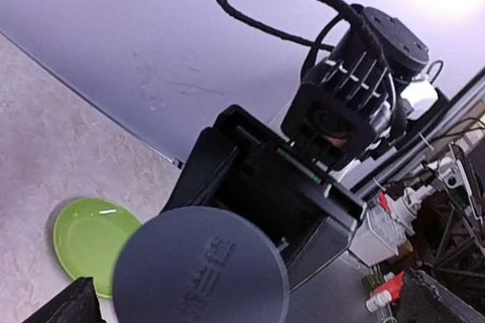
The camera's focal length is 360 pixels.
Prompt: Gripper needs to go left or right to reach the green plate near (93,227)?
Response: Left.

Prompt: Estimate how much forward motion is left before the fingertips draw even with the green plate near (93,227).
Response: 27.1 cm.

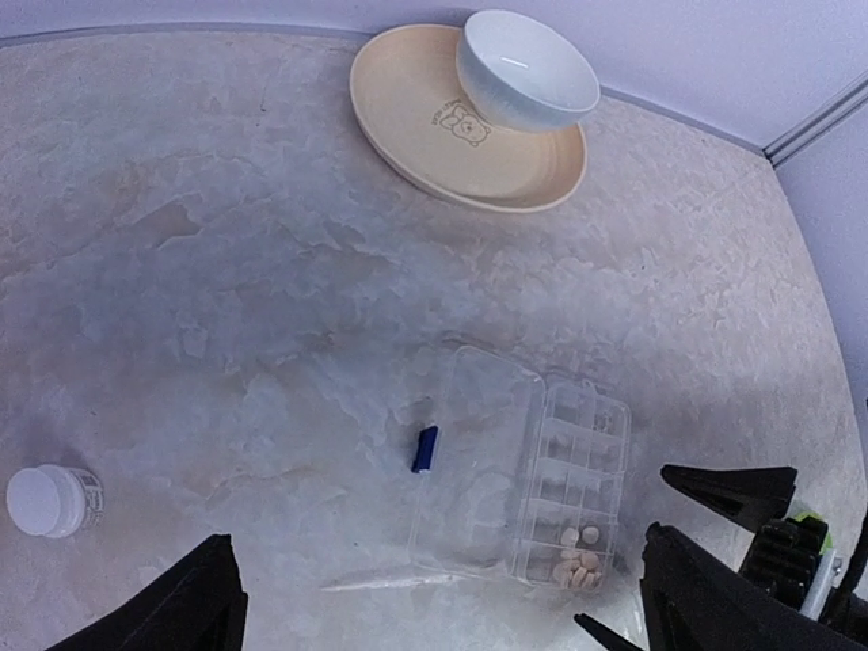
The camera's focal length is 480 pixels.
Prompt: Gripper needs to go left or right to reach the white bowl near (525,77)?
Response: Right.

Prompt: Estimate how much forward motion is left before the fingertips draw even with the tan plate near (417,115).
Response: 31.9 cm.

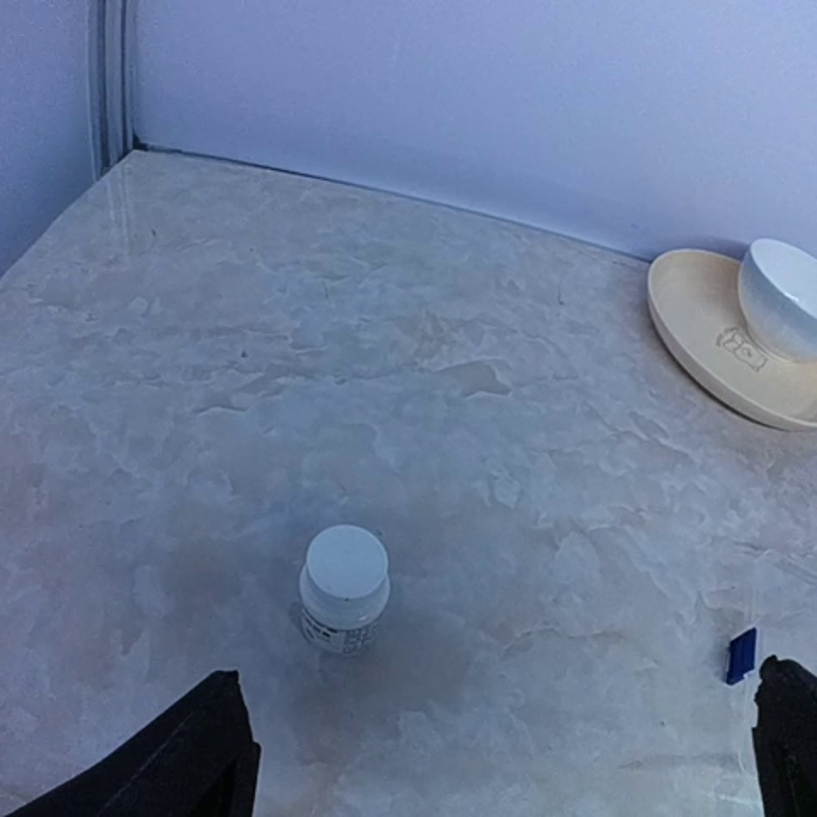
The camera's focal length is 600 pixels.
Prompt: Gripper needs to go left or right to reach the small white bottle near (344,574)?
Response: Left.

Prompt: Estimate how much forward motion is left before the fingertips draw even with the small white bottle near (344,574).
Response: 8.7 cm.

